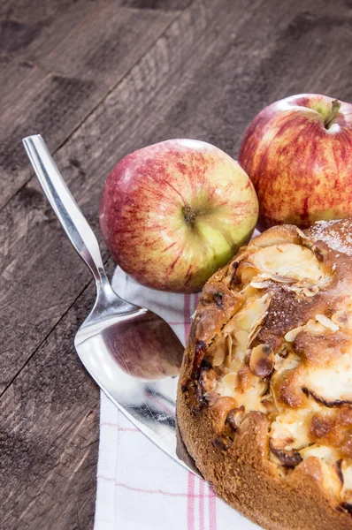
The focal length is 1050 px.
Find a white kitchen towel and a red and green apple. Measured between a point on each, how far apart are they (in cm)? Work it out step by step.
White kitchen towel: at (142, 462), depth ≈ 48.4 cm
Red and green apple: at (176, 214), depth ≈ 52.5 cm
Offset in the image plane ≈ 11.8 cm
Depth offset = 52.5 - 48.4 = 4.1 cm
Distance = √(offset in the image plane² + depth offset²) = √(11.8² + 4.1²) = 12.5 cm
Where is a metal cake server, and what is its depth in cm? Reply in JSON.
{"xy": [118, 328], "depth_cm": 53.4}
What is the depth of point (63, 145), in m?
0.65
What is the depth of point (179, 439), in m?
0.48
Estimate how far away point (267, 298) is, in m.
0.47
